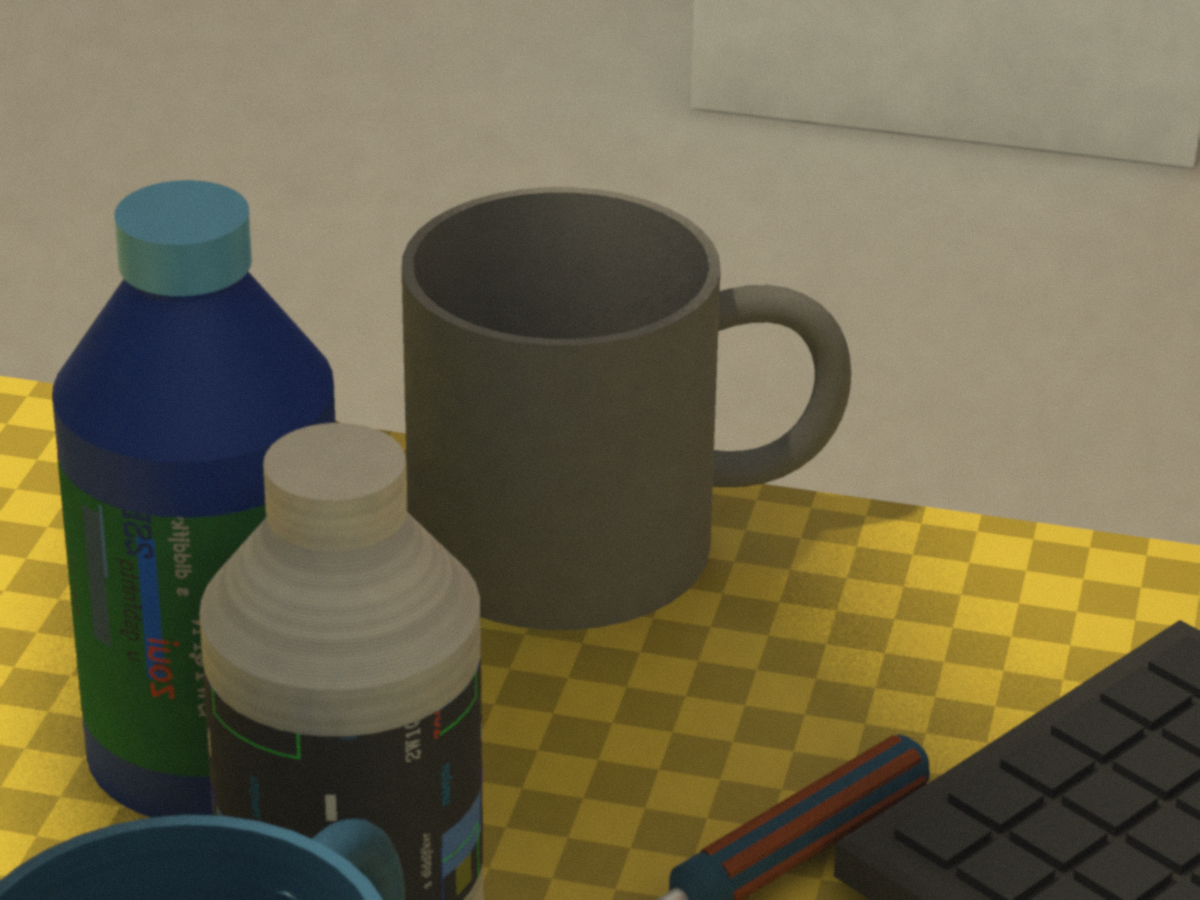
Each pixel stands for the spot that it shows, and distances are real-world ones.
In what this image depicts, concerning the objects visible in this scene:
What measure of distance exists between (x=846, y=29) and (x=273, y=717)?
1729mm

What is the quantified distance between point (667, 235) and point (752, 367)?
4.153 feet

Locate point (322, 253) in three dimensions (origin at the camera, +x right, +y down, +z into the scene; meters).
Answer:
(-0.192, -0.136, 2.241)

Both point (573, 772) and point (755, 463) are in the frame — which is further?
point (755, 463)

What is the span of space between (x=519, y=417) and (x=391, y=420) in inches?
49.43

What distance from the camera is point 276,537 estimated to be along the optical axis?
2.258 feet

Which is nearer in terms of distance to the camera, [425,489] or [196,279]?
[196,279]

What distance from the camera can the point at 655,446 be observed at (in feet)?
2.701

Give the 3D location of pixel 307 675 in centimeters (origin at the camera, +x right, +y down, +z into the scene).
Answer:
(-6.2, 4.7, 68.1)

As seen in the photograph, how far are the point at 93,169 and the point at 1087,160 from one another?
2.374 ft

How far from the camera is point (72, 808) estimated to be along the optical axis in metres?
0.781

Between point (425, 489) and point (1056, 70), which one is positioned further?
point (1056, 70)

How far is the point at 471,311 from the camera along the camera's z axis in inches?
34.39

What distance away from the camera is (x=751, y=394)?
2092 millimetres

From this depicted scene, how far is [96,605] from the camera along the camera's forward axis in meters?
0.753

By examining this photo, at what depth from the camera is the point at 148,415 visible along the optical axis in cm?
72.1

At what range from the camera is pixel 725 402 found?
208.3 centimetres

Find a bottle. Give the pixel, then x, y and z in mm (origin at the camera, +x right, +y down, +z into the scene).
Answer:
[169,475], at (-96, 6, 722)
